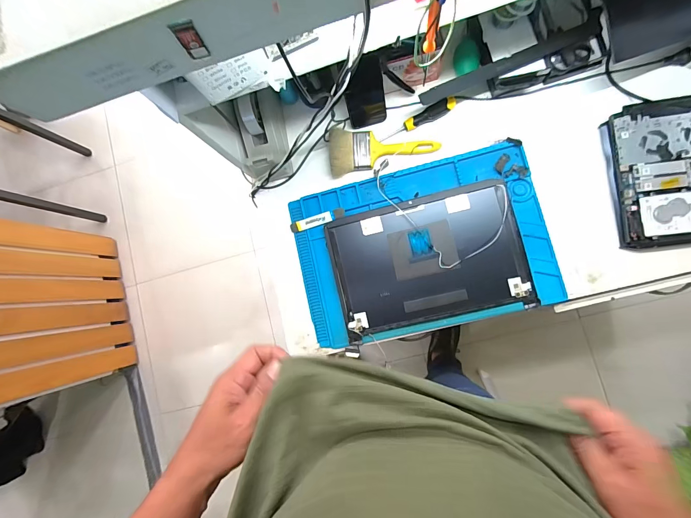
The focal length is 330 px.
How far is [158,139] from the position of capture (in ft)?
5.362

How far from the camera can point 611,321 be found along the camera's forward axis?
1271 millimetres

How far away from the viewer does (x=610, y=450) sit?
0.999 feet

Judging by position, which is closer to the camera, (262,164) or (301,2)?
(301,2)

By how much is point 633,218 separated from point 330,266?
0.558m

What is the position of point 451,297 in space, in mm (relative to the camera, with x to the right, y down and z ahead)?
(204, 75, 642)

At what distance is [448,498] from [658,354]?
5.132 ft

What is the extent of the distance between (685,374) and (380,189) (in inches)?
57.16

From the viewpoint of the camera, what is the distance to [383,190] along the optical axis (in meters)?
0.672

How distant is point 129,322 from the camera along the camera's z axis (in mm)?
1605

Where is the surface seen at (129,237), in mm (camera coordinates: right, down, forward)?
(-1034, -103, 1593)

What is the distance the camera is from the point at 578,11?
0.638 m

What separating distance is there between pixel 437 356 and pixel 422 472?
1.035 metres

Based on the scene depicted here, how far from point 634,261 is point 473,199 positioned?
302mm

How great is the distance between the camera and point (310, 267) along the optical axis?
27.14 inches

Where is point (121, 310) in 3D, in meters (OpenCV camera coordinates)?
(-1.068, 0.244, 1.587)

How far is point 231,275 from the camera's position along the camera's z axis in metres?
1.676

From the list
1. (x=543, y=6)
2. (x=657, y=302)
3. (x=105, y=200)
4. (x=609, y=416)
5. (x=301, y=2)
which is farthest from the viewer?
(x=105, y=200)

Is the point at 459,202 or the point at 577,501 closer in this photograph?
the point at 577,501

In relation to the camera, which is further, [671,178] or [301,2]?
[671,178]

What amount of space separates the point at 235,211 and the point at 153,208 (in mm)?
387

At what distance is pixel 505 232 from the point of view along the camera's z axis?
63.3 cm

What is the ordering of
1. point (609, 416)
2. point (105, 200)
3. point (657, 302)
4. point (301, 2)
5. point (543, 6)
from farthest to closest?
point (105, 200) → point (657, 302) → point (543, 6) → point (609, 416) → point (301, 2)
